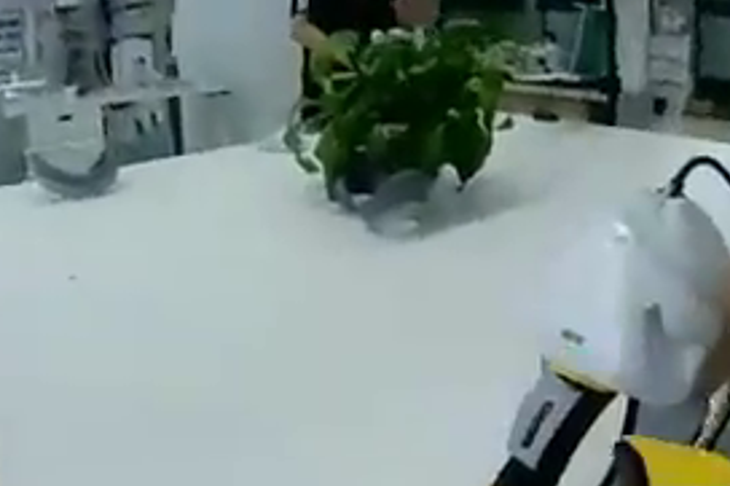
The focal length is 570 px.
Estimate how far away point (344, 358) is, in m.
0.460
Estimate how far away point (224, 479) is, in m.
0.318
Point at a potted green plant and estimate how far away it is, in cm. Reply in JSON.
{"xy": [403, 98], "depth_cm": 81.8}
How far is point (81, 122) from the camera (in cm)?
256.4
